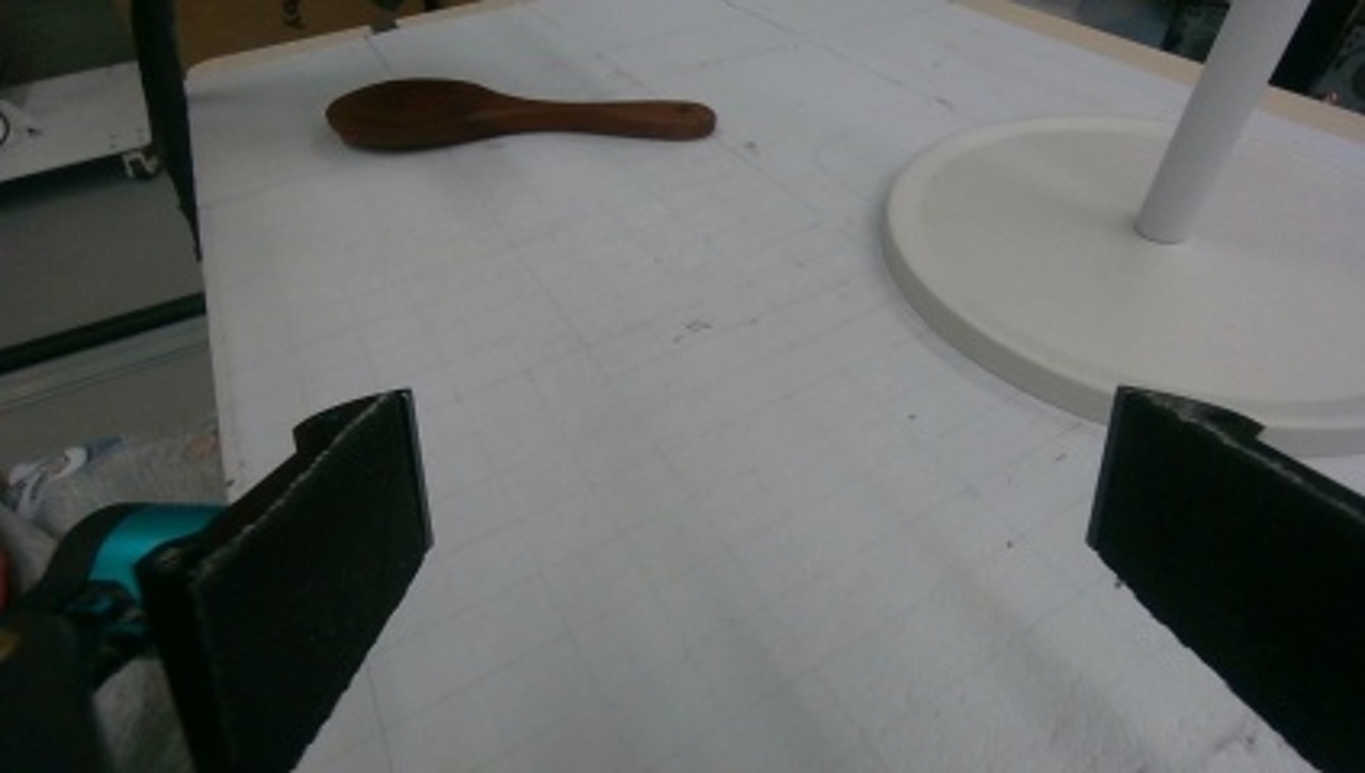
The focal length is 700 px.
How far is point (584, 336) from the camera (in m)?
0.256
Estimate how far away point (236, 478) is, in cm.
21.5
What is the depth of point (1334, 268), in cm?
24.6
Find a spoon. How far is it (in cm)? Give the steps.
Position in the image: (413, 114)
Endpoints: (326, 117), (699, 103)
Apparent size = √((699 - 326)² + (117 - 103)²) = 373 px
Physical size ≈ 20.2 cm
Depth = focal length × physical size / apparent size = 700 × 20.2 / 373 = 37.9 cm
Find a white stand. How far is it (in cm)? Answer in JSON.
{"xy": [1086, 310], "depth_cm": 23.7}
